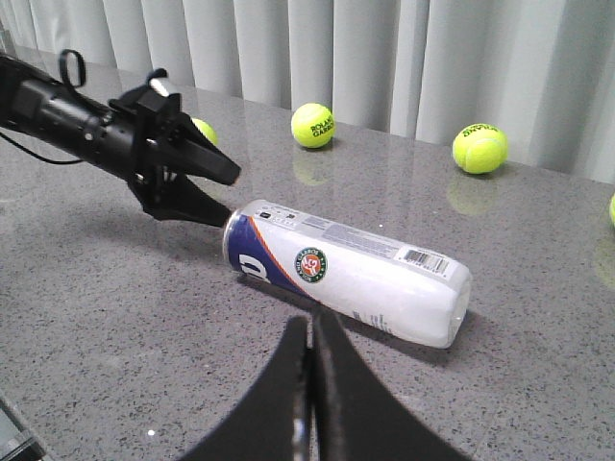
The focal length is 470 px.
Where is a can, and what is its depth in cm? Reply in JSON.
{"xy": [402, 288], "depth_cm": 35.3}
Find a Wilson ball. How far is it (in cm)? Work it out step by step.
Pixel: (481, 144)
Opposite edges: (479, 124), (479, 173)
Apparent size = 173 - 124 = 49 px
Physical size ~ 6.4 cm
Depth = focal length * physical size / apparent size = 470 * 6.4 / 49 = 61.4 cm
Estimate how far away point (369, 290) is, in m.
0.365
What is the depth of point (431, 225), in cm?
53.8
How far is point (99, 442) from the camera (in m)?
0.318
